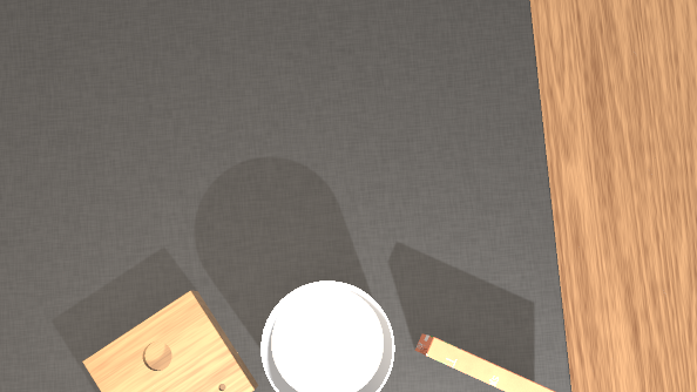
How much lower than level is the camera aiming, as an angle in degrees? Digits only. 80
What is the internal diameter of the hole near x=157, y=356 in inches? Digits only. 1.2
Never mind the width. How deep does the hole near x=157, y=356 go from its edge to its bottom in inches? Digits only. 0.4
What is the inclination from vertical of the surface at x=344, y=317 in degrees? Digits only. 90
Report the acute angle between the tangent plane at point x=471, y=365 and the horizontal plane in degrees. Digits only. 0
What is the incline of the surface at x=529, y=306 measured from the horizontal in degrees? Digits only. 0
